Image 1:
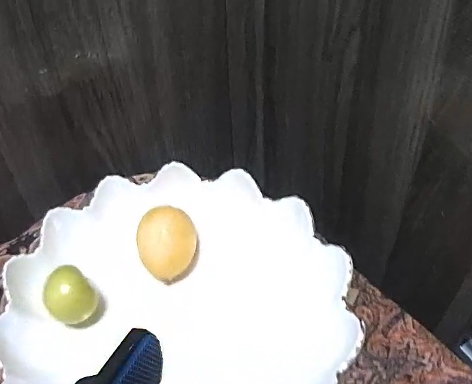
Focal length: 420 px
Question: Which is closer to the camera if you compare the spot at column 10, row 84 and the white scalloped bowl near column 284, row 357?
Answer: the white scalloped bowl near column 284, row 357

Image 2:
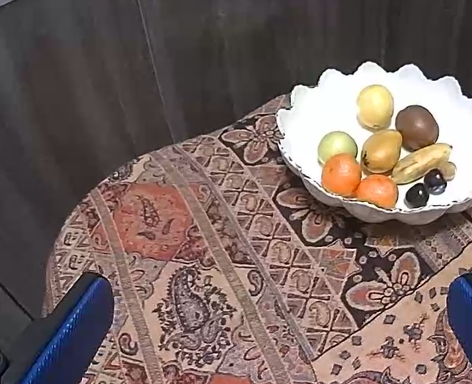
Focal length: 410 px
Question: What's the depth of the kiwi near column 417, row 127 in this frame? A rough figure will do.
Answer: 18in

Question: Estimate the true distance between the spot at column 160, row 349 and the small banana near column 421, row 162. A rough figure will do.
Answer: 14in

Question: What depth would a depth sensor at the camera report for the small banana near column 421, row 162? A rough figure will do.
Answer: 18in

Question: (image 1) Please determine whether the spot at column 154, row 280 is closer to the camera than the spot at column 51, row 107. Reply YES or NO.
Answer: YES

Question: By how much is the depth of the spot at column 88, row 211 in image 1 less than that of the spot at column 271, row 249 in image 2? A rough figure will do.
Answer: 2in

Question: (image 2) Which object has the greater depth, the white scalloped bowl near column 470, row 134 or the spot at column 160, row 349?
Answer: the white scalloped bowl near column 470, row 134

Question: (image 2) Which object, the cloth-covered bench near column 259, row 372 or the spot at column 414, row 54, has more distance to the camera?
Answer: the spot at column 414, row 54

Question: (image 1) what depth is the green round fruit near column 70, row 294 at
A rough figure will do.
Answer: 12in

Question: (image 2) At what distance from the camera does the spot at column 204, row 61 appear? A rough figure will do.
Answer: 23in

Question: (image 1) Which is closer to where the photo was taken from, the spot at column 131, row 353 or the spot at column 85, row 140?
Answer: the spot at column 131, row 353

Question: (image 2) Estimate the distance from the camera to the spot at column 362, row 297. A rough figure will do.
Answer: 15in

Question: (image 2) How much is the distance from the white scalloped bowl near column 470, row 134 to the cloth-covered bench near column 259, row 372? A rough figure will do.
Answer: 15in

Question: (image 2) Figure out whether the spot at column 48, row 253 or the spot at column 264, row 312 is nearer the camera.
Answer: the spot at column 264, row 312

